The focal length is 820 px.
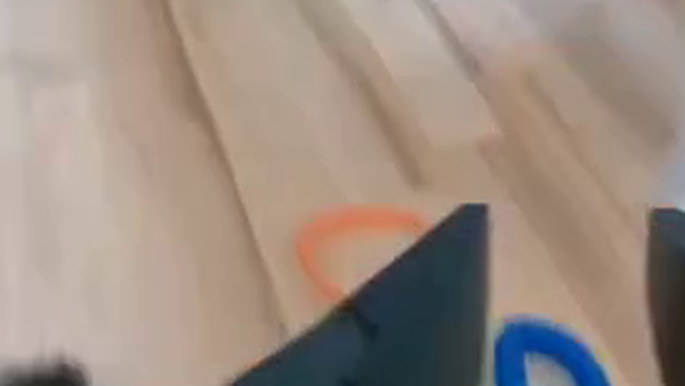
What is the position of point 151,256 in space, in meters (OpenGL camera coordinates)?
(-0.066, -0.022, -0.318)

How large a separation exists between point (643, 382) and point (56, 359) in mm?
201

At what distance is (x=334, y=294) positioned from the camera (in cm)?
31.4

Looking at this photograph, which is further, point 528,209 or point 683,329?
point 528,209

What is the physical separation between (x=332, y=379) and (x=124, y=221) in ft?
0.901

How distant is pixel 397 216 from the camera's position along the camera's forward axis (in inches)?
13.66

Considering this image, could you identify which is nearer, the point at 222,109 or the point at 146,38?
the point at 222,109

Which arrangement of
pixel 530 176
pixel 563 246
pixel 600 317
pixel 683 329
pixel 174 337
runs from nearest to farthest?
pixel 683 329
pixel 174 337
pixel 600 317
pixel 563 246
pixel 530 176

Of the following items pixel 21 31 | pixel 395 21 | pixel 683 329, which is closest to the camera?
pixel 683 329

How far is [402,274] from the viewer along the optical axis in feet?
0.277

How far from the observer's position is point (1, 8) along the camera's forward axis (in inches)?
16.31

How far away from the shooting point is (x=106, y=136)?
1.183 ft

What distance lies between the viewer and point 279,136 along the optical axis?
375 millimetres

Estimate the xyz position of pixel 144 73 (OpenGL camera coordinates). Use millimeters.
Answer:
(-88, 56, -393)

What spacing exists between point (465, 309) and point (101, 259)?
254mm

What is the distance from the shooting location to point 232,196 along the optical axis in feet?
1.129

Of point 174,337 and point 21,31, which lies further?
point 21,31

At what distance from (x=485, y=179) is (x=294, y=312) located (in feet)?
0.375

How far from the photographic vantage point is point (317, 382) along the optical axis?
6.4 cm

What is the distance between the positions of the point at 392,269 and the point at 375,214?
0.260 m

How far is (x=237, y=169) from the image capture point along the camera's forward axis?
0.355m

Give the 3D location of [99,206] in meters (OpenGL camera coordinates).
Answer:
(-0.089, -0.004, -0.332)

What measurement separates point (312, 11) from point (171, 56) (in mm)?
86
